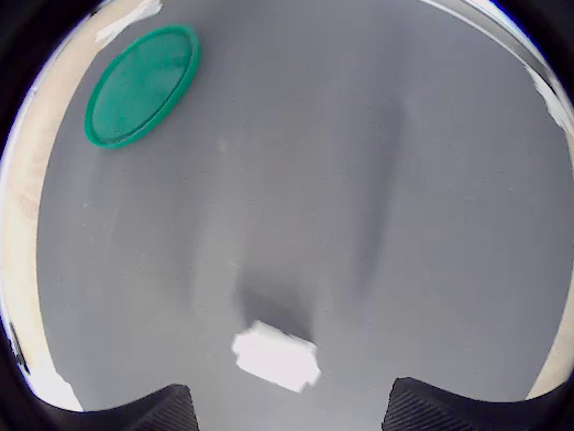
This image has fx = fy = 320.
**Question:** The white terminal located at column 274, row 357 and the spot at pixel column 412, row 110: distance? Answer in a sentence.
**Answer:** In the real scene, the white terminal located at column 274, row 357 and the spot at pixel column 412, row 110 are separated by 11.9 cm, point to point.

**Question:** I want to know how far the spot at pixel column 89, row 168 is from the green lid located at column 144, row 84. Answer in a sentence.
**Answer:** In the real scene, the spot at pixel column 89, row 168 and the green lid located at column 144, row 84 are separated by 5.7 cm, point to point.

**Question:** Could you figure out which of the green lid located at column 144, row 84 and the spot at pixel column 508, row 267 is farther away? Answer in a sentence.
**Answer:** Looking at the green lid located at column 144, row 84 and the spot at pixel column 508, row 267, the one further back is the green lid located at column 144, row 84.

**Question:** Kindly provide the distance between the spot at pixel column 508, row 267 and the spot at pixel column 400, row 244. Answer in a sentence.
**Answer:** distance from the spot at pixel column 508, row 267 to the spot at pixel column 400, row 244 is roughly 6.0 cm

